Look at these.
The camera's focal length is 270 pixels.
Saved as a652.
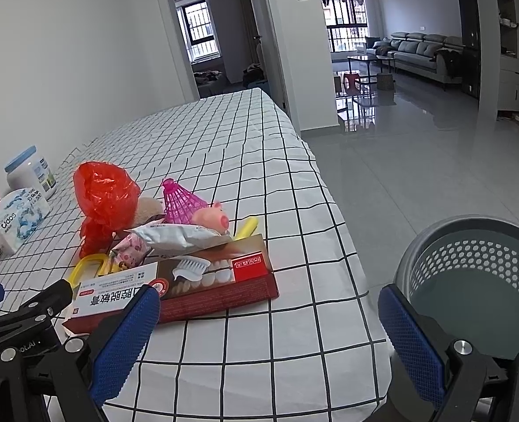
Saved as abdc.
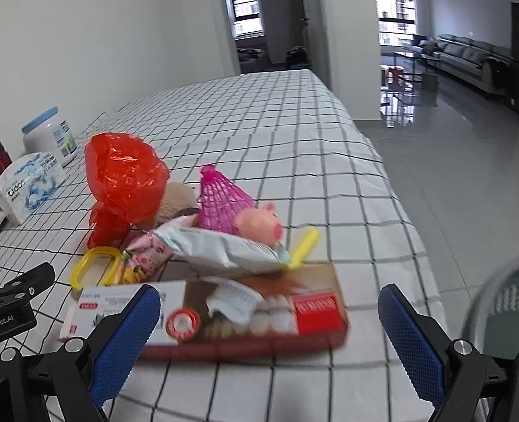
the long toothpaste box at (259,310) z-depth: 159 mm.
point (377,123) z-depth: 2229 mm.
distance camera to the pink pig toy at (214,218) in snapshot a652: 310 mm.
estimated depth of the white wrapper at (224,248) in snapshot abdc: 189 mm.
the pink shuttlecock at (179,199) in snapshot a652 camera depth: 334 mm.
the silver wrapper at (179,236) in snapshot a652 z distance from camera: 256 mm.
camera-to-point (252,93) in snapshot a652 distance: 977 mm.
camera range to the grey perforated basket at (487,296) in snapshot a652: 290 mm.
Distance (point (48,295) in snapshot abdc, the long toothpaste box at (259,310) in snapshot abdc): 273 mm.
